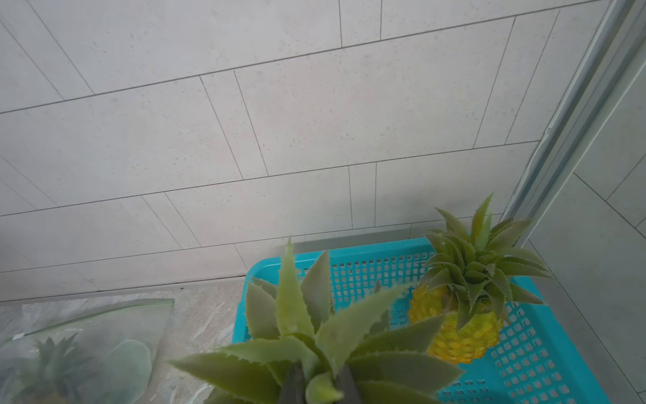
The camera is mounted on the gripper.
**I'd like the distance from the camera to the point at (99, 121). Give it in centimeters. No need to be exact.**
I'd estimate 30cm.

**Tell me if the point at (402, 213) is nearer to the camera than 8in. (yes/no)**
No.

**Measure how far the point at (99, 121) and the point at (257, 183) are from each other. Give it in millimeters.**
Close to 187mm.

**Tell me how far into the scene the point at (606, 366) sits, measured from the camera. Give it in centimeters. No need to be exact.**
I'd estimate 30cm.

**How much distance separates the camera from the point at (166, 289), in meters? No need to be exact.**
I'd say 0.50m.

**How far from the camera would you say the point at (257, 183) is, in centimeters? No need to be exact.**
It's roughly 37cm from the lens.

